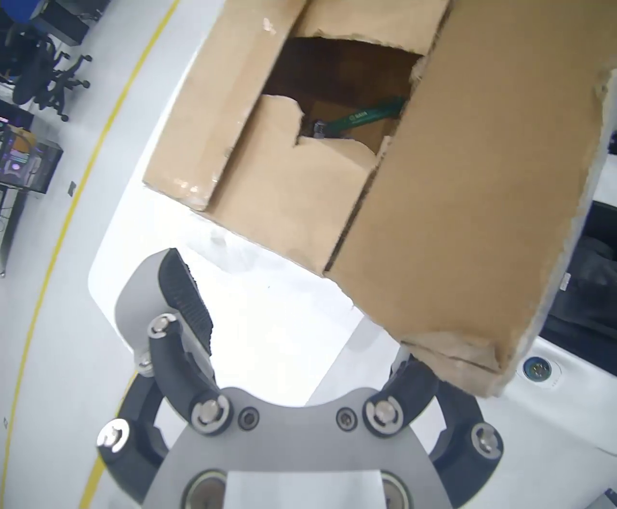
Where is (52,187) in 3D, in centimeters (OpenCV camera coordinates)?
(-230.8, -64.7, 197.5)

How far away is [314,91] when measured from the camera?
14.33 inches

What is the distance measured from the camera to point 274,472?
5.3 cm

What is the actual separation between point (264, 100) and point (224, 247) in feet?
0.86

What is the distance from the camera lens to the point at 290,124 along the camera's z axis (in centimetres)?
18.3

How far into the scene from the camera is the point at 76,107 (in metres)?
2.00

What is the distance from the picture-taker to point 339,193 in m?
0.17

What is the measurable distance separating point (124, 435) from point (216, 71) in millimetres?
293

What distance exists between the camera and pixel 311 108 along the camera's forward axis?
14.44 inches

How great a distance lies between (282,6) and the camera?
197 mm

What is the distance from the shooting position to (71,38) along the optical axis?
217.9cm

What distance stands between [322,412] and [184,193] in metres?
0.22

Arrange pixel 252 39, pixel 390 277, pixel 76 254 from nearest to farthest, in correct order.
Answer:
1. pixel 390 277
2. pixel 252 39
3. pixel 76 254

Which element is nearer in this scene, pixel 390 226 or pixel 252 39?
pixel 390 226

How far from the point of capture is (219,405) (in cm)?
6.1

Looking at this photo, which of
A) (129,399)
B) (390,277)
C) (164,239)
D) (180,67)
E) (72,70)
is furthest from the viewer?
(72,70)

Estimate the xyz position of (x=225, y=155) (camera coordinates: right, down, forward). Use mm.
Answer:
(-67, -90, 203)

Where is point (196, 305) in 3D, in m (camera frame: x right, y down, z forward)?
(-0.048, 0.023, 0.106)

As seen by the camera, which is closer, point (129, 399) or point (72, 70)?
point (129, 399)

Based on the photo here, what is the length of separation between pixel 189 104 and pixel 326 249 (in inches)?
8.60

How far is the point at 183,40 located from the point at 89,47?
1631mm

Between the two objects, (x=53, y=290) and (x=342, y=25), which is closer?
(x=342, y=25)

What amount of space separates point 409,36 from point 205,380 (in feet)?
0.79
